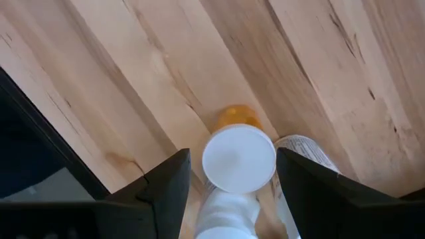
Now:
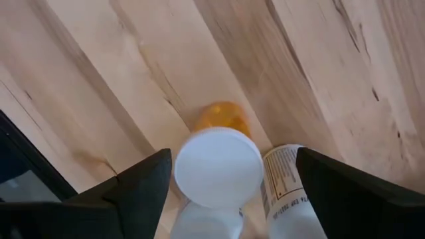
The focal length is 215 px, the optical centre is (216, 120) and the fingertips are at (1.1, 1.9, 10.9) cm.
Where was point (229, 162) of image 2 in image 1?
[248, 152]
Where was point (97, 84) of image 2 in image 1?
[128, 94]
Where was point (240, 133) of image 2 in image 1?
[255, 128]
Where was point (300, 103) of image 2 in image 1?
[305, 103]
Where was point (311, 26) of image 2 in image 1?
[311, 36]
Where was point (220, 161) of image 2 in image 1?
[241, 151]
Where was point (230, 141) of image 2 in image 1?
[247, 135]
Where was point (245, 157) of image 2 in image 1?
[260, 148]
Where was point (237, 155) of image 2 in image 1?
[254, 146]
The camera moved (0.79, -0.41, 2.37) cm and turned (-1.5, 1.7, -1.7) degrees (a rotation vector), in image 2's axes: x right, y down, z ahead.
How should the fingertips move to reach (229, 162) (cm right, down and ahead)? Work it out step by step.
In image 1: (248, 152)
Lens distortion: small
With the camera's turn undone = (248, 152) rotated by (1.5, -1.7, 1.7) degrees = (241, 147)
Parallax in y = 147 - 162 = -15 px
Pixels from centre = 147 - 120 = 27 px
Depth = (focal length · move down - pixels from centre · move ahead) / parallax = (215 · (-0.41) - 27 · 2.37) / (-15) = (-88.15 - 63.99) / (-15) = -152.14 / (-15) = 10.1 cm
Right of the camera = (x - centre x) · depth / focal length = (229 - 216) · 10.1 / 215 = 0.6 cm
Down from the camera = (y - centre y) · depth / focal length = (162 - 120) · 10.1 / 215 = 2.0 cm
Offset = (right, down, depth) - fingertips = (0.6, 2.0, 10.1) - (1.1, 1.9, 10.9) = (-0.5, 0.1, -0.8) cm
If I closed now, would that point be between the fingertips? yes
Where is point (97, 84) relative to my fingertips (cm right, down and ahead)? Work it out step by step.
In image 1: (128, 94)
Lens distortion: small
With the camera's turn undone = (128, 94) rotated by (1.5, -1.7, 1.7) degrees = (121, 85)
Parallax in x = 121 - 97 = 24 px
Pixels from centre = 121 - 216 = -95 px
Depth = (focal length · move right - pixels from centre · move ahead) / parallax = (215 · 0.79 - (-95) · 2.37) / 24 = (169.85 - (-225.15)) / 24 = 395 / 24 = 16.5 cm
Right of the camera = (x - centre x) · depth / focal length = (97 - 216) · 16.5 / 215 = -9.1 cm
Down from the camera = (y - centre y) · depth / focal length = (84 - 120) · 16.5 / 215 = -2.8 cm
Offset = (right, down, depth) - fingertips = (-9.1, -2.8, 16.5) - (1.1, 1.9, 10.9) = (-10.2, -4.7, 5.6) cm
If I closed now, would that point be between the fingertips? no
